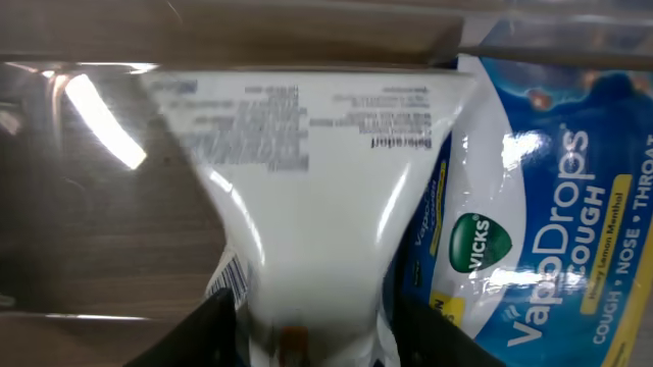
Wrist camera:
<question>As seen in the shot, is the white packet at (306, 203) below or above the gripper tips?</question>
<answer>above</answer>
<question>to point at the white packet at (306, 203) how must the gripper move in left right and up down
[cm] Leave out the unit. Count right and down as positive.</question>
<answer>-0.4, -3.4</answer>
